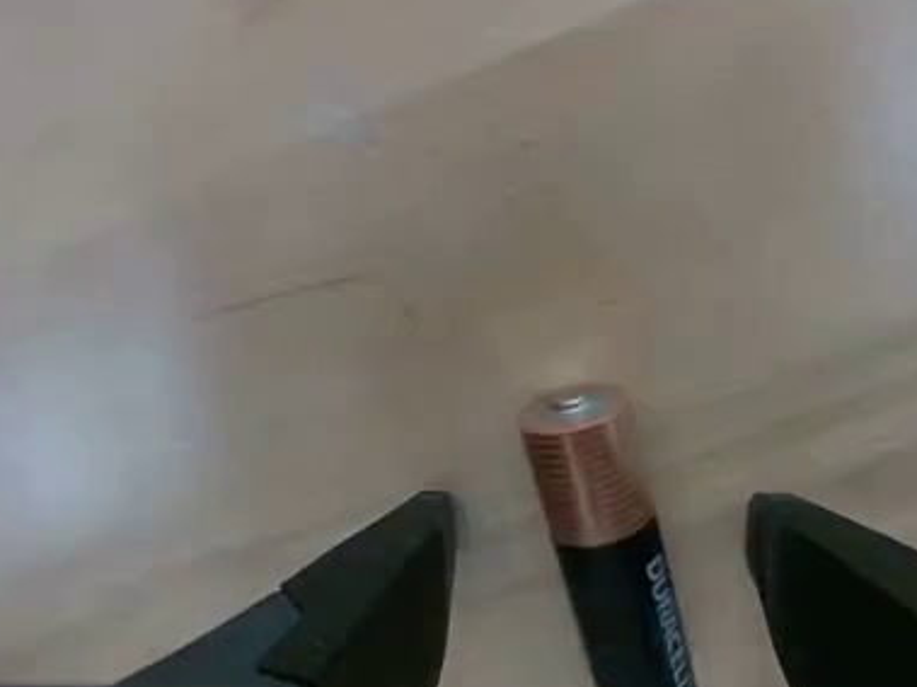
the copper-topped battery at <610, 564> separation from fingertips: 0.010 metres
